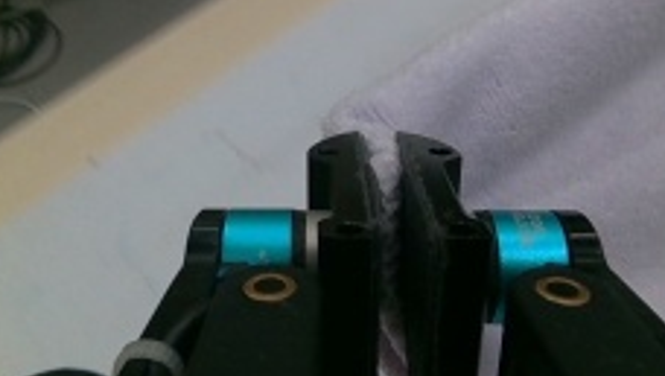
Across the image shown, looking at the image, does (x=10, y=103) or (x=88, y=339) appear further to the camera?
(x=10, y=103)

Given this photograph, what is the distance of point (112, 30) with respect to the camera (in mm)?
1344

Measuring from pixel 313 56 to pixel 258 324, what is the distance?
0.285 meters

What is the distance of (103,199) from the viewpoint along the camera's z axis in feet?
1.008

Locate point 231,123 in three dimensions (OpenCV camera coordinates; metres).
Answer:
(-0.051, -0.033, 0.321)

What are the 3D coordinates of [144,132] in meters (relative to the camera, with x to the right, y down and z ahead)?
(-0.098, -0.029, 0.326)

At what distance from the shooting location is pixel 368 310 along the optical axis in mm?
83

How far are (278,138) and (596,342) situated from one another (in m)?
0.256

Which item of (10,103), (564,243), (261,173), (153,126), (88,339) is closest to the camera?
(564,243)

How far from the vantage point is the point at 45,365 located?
26.6 centimetres

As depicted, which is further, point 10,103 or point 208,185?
point 10,103

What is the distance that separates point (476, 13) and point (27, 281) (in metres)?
0.262

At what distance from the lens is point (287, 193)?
29.3 centimetres

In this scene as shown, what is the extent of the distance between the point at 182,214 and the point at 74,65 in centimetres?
114.3

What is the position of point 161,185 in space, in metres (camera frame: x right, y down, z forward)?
(-0.083, -0.002, 0.307)

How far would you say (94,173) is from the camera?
1.035ft

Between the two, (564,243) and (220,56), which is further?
(220,56)

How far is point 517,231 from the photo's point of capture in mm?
84

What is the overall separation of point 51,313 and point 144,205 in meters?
0.063

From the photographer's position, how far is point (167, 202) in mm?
301

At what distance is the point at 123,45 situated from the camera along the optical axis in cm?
131.3

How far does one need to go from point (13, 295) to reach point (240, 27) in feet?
0.608

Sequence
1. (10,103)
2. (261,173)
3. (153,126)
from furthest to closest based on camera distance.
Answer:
1. (10,103)
2. (153,126)
3. (261,173)
